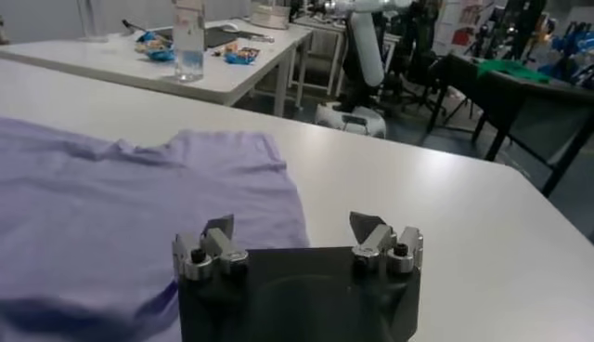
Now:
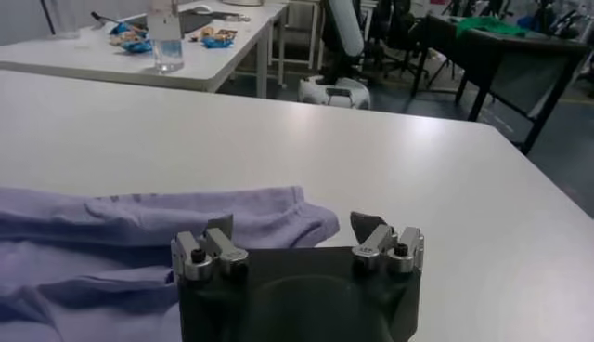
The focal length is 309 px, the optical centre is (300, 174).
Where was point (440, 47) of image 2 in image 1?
[460, 86]
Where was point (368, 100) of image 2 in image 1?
[383, 131]
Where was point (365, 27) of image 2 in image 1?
[386, 60]
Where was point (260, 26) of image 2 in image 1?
[283, 48]
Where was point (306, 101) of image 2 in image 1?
[321, 124]
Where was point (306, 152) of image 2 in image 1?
[317, 176]
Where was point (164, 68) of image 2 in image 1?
[183, 77]
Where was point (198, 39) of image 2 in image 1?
[220, 54]
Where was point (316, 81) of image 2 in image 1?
[333, 107]
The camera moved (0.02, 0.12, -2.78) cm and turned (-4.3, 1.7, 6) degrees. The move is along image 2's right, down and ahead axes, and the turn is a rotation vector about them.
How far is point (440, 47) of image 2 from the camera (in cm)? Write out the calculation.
Same point in image 1: (460, 86)
Lens distortion: small
Corrected for the turn = (460, 86) rotated by (4.3, -1.7, -6) degrees = (441, 46)
Shift in x = 441 - 440 = 1 px, too small to triangulate
Depth by eye ≈ 246.7 cm
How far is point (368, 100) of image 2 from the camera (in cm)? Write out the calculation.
Same point in image 1: (383, 131)
Lens distortion: small
Corrected for the turn = (383, 131) rotated by (4.3, -1.7, -6) degrees = (368, 99)
Shift in y = 99 - 100 = -1 px, too small to triangulate
Depth by eye ≈ 233.6 cm
